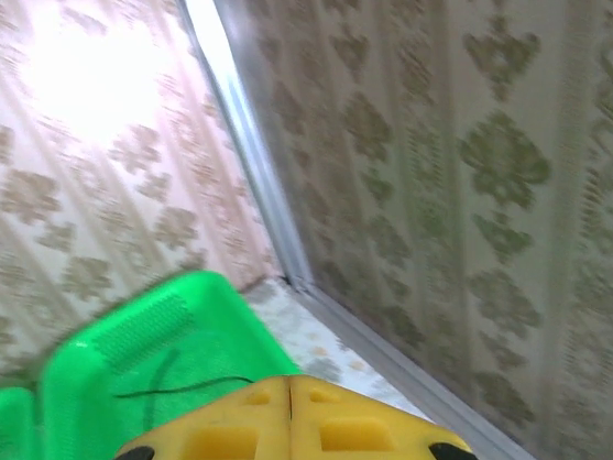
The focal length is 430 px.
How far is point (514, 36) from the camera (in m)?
0.238
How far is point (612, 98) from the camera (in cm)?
21.2
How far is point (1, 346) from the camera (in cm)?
56.6
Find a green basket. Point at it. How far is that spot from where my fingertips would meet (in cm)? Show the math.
Where the fingertips would meet: pixel (290, 396), depth ≈ 9.3 cm
Green basket: pixel (187, 332), depth ≈ 65.8 cm
Ahead = object depth - fingertip depth = 65.8 - 9.3 = 56.5 cm
Right of the fingertips ≈ -15.0 cm
Down from the fingertips ≈ 11.7 cm
Distance = sqrt(ahead^2 + right^2 + down^2) = sqrt(56.5^2 + (-15.0)^2 + 11.7^2) = 59.6 cm
